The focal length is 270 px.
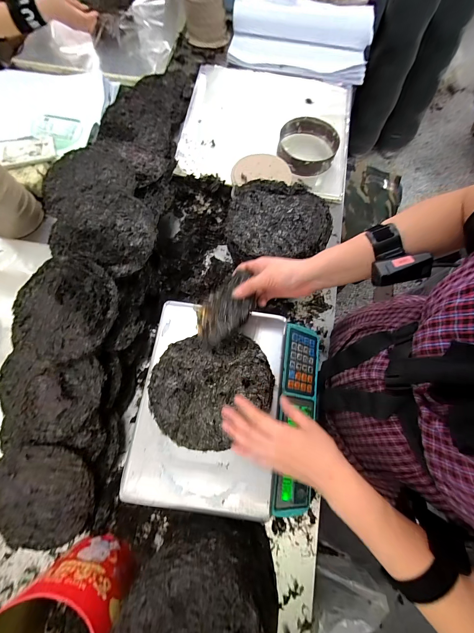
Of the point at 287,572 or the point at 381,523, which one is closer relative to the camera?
the point at 381,523

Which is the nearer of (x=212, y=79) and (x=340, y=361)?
(x=340, y=361)

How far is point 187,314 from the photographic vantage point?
1.677 feet

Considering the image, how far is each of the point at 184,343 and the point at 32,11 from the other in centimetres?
112.6

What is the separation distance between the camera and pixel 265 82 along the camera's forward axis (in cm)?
100.0

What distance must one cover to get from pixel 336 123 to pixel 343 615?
131.5 cm

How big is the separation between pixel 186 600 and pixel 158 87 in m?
1.215

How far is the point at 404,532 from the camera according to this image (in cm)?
28.5

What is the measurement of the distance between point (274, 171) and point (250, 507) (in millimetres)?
704

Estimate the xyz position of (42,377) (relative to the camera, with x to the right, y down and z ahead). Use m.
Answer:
(-0.366, 0.115, 0.511)

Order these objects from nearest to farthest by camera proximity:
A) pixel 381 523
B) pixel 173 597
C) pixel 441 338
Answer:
pixel 441 338
pixel 381 523
pixel 173 597

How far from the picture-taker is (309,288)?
40.6 cm

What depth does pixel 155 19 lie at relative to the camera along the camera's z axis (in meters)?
0.971

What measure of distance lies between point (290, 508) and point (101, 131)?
1.029 meters

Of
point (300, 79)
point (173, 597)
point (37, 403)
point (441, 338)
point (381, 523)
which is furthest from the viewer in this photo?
point (300, 79)

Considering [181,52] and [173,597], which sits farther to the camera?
[181,52]

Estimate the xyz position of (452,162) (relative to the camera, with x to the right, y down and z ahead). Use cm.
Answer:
(151.0, -108.1, 191.0)

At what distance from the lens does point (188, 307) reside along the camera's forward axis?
1.707 ft

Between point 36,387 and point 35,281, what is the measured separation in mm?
204

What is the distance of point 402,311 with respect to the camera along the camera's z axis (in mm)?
410

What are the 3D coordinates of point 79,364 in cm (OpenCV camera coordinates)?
(-30.7, 9.4, 52.9)

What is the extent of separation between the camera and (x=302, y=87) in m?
0.967

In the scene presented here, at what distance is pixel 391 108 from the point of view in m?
1.593
